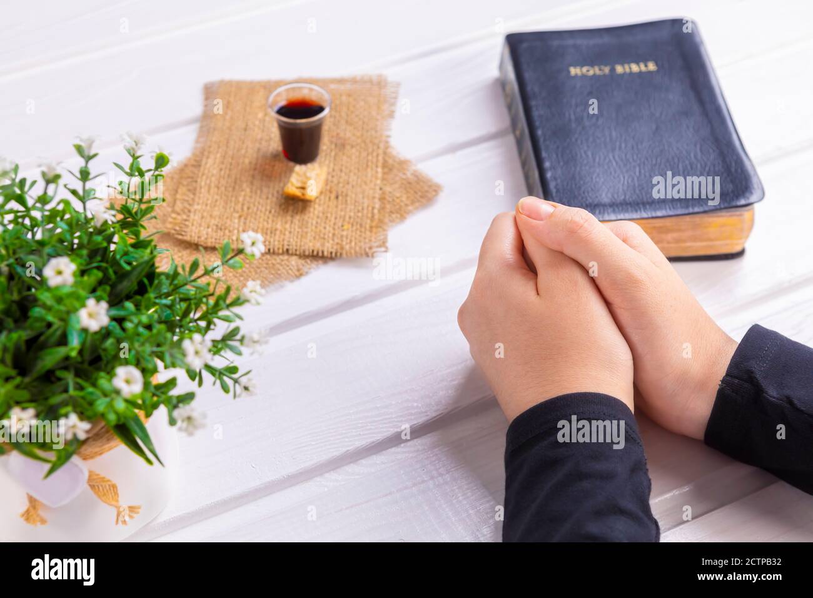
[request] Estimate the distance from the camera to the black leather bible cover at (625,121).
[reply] roughly 0.665 meters
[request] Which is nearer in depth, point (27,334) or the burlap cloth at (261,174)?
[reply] point (27,334)
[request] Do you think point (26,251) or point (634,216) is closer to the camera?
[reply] point (26,251)
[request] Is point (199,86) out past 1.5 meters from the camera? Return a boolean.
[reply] false
